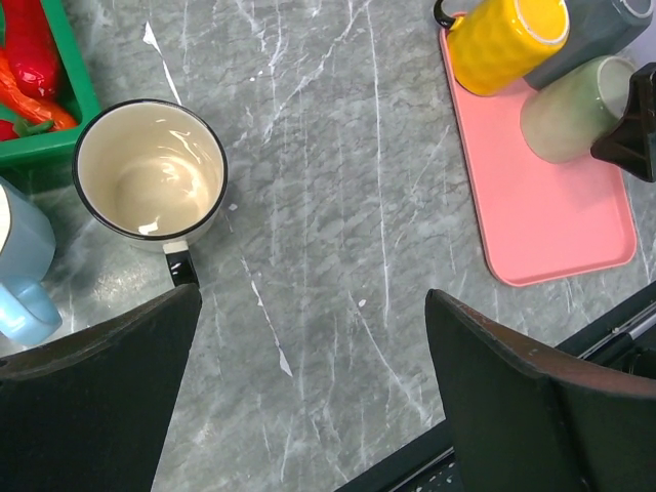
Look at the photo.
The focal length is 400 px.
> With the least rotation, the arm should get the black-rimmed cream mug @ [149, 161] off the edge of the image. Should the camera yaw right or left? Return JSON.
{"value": "right"}
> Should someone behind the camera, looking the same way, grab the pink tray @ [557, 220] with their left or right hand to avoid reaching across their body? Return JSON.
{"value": "right"}
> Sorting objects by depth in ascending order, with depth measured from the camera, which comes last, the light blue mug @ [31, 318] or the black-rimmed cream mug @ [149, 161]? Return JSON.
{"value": "the black-rimmed cream mug"}
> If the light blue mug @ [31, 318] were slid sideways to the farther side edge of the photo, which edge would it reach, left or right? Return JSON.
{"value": "right"}
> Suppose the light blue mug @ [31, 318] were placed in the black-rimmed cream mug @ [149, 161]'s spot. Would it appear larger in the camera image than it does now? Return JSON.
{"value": "no"}
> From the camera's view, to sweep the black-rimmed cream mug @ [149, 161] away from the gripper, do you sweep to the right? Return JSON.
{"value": "no"}
